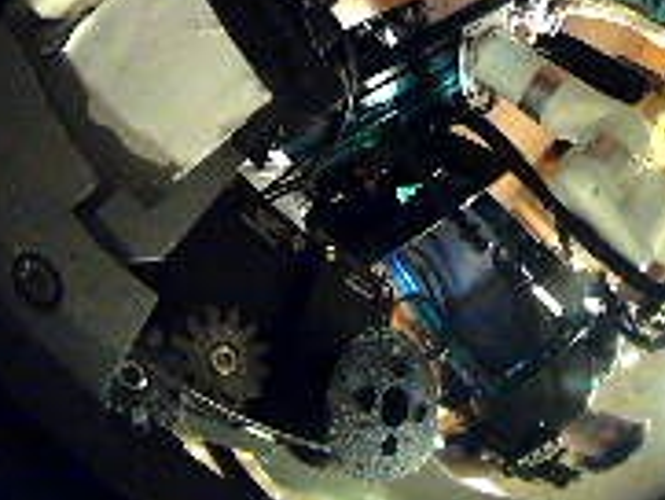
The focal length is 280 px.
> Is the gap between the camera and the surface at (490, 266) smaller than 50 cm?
nope
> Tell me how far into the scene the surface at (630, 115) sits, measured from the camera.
about 20.2 cm
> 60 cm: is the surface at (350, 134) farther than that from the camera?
nope
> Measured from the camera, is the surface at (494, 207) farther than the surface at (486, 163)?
yep
